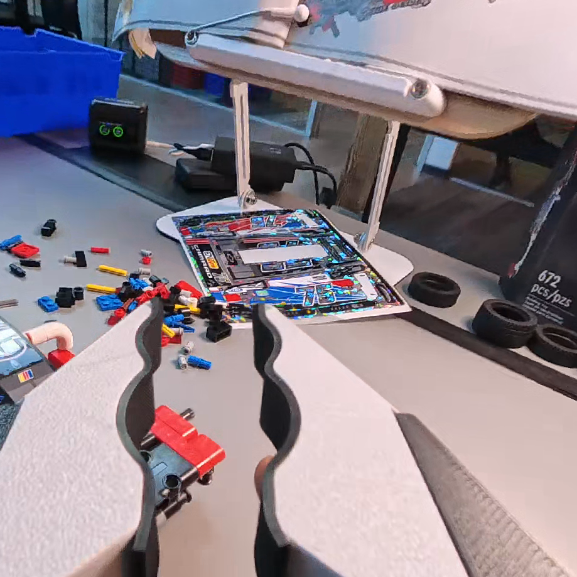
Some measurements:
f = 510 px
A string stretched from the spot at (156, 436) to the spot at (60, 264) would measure 25.6 centimetres.
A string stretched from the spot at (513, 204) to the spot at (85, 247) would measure 362.0 centimetres.
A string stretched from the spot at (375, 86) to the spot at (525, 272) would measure 22.5 centimetres.
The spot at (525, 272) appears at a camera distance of 49.2 centimetres.
